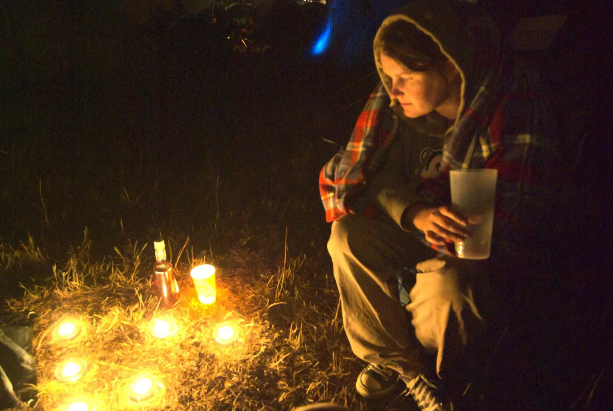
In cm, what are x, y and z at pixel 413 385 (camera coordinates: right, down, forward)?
(48, 81, 192)

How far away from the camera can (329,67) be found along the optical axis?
237 inches

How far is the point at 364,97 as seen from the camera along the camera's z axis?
5152 millimetres

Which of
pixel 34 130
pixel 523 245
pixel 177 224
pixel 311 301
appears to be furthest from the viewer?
pixel 34 130

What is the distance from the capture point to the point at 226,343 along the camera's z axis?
2213 millimetres

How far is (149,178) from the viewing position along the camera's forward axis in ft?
13.0

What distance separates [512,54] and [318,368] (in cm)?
174

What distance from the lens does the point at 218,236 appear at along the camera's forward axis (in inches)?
129

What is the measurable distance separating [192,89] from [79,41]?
2.53 m

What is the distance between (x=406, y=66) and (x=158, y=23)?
6752mm

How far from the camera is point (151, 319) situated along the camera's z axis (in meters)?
2.42

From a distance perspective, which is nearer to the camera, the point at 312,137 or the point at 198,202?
the point at 198,202

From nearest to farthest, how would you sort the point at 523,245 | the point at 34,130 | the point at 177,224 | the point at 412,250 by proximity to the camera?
the point at 523,245
the point at 412,250
the point at 177,224
the point at 34,130

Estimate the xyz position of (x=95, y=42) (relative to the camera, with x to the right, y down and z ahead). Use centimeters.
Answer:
(-337, -261, 680)

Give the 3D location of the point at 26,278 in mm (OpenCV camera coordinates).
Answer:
(-1825, 474, 2770)

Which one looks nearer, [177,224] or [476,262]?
[476,262]

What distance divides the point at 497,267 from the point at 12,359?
87.9 inches

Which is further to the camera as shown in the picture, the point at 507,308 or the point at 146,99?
the point at 146,99

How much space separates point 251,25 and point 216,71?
38.3 inches

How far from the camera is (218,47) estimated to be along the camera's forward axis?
6676mm

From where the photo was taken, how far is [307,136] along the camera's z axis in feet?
15.6

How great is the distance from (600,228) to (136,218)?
3.12 metres

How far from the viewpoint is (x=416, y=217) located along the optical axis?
174 centimetres
